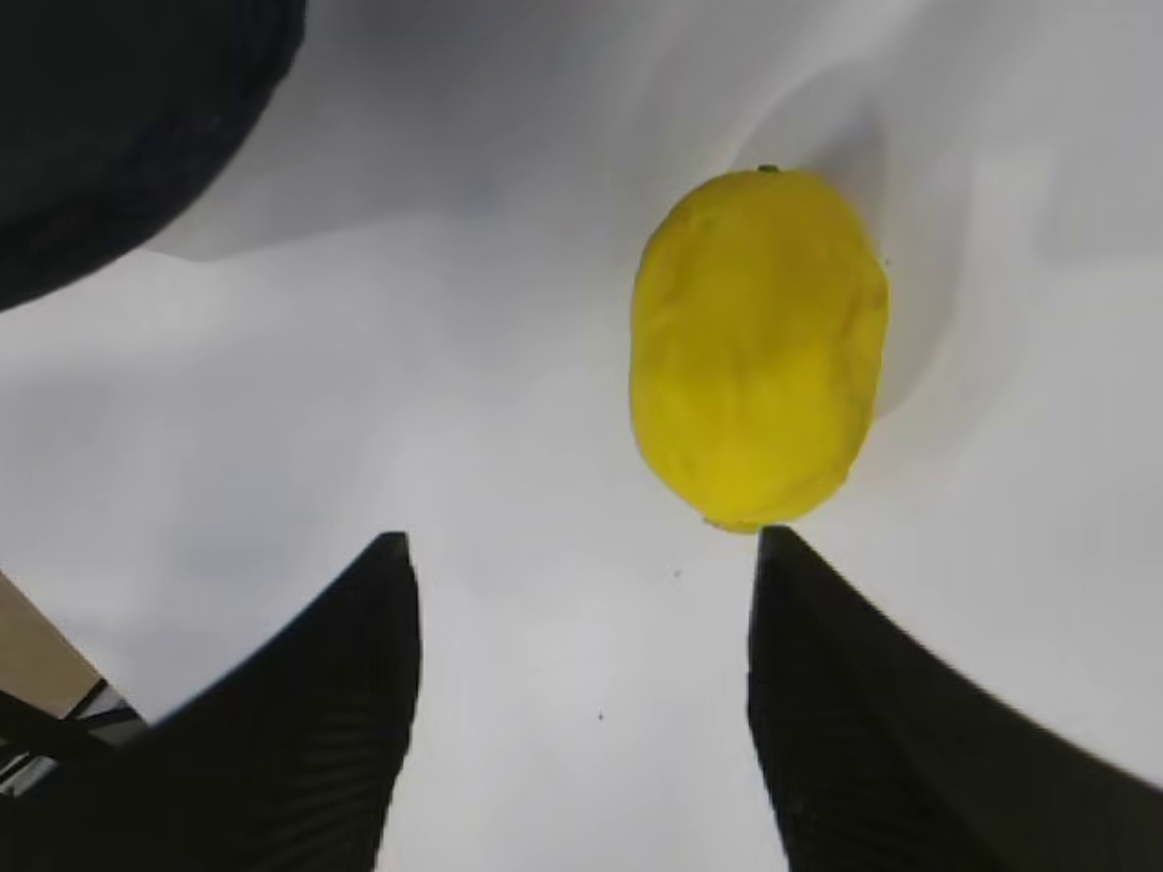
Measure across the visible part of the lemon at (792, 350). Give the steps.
Physical size ≈ 4.6 cm
Opposite edges: (634, 347), (881, 353)
Apparent size = sqrt((881 - 634)^2 + (353 - 347)^2) = 247 px
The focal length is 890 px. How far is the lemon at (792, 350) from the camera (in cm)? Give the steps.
Distance from the camera = focal length * physical size / apparent size = 890 * 4.6 / 247 = 16.6 cm
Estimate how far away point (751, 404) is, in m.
0.162
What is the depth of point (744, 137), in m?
0.197
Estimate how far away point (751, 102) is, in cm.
19.5
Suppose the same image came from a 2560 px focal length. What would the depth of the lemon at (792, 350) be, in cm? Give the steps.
Distance from the camera = focal length * physical size / apparent size = 2560 * 4.6 / 247 = 47.7 cm
